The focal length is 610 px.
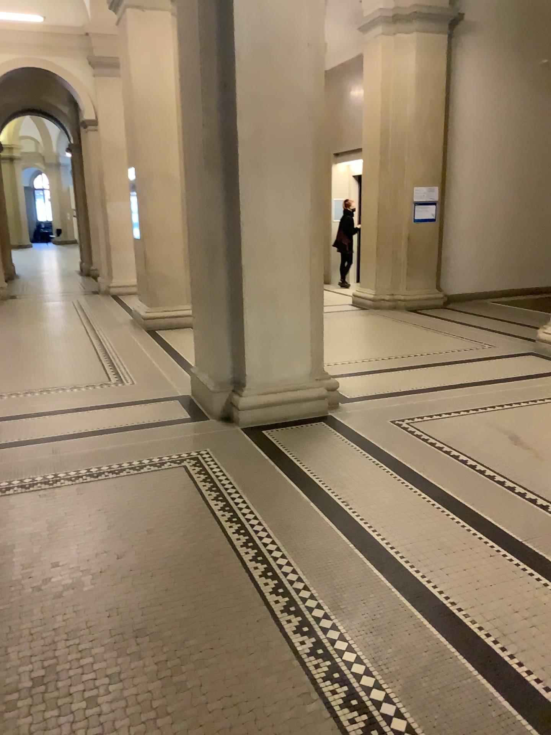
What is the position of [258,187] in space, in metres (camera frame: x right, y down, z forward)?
(-0.11, -1.17, 4.14)

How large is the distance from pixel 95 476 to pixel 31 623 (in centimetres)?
132

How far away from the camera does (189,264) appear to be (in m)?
4.59

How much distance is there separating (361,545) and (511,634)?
770mm

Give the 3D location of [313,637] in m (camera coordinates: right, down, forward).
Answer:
(0.14, 0.99, 2.17)

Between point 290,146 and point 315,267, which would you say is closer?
point 290,146

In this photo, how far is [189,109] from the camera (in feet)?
13.6

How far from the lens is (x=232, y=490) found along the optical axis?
3348 mm

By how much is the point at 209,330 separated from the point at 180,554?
2.23 metres

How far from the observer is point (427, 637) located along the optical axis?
2.16 meters

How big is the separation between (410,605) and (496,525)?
0.80 meters

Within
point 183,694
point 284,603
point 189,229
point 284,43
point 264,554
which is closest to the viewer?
point 183,694

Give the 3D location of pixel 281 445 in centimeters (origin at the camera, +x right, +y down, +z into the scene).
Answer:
(5, 56, 401)

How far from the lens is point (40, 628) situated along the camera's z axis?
2242mm

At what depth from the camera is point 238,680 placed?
6.52 feet

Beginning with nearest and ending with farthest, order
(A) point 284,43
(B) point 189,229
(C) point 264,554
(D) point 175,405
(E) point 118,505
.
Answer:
(C) point 264,554 < (E) point 118,505 < (A) point 284,43 < (B) point 189,229 < (D) point 175,405

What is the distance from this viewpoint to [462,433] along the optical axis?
13.5 ft

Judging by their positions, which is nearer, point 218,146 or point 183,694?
point 183,694

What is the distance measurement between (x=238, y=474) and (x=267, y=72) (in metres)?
2.59

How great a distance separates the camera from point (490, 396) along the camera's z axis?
4.86 m

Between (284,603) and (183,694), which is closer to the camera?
(183,694)

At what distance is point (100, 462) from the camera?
3.75 metres

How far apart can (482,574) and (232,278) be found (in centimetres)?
254
